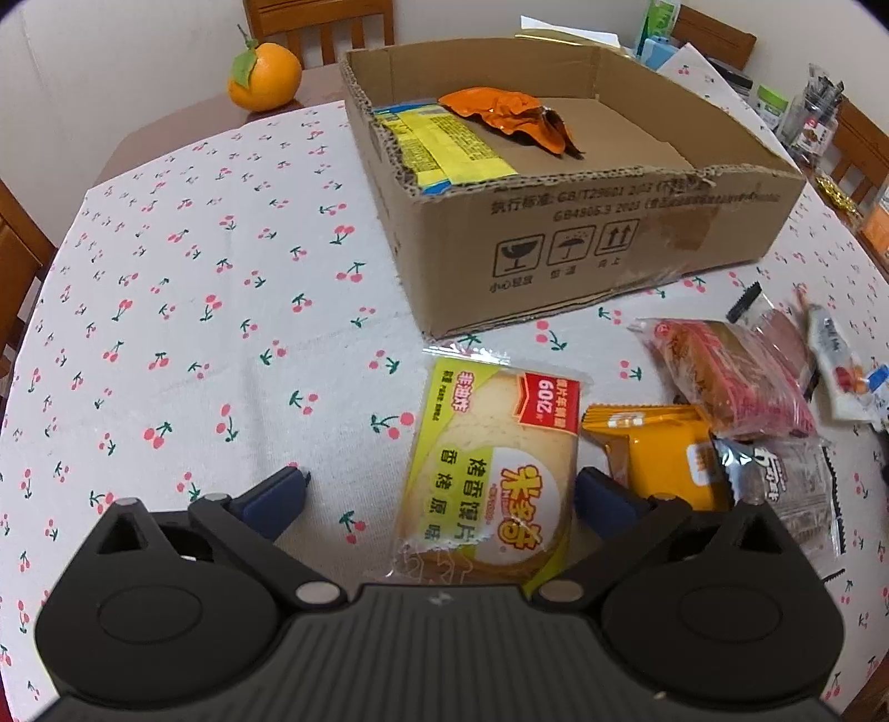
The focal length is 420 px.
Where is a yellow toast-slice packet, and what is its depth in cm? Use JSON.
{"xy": [489, 472], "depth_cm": 13.3}
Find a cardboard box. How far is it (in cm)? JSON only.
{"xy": [589, 222], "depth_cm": 14.7}
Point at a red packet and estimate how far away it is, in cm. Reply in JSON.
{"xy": [733, 377], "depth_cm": 12.5}
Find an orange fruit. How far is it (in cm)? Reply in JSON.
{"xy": [264, 75], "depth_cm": 30.2}
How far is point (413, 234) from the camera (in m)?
0.134
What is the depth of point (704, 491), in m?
0.118
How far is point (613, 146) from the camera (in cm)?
26.8
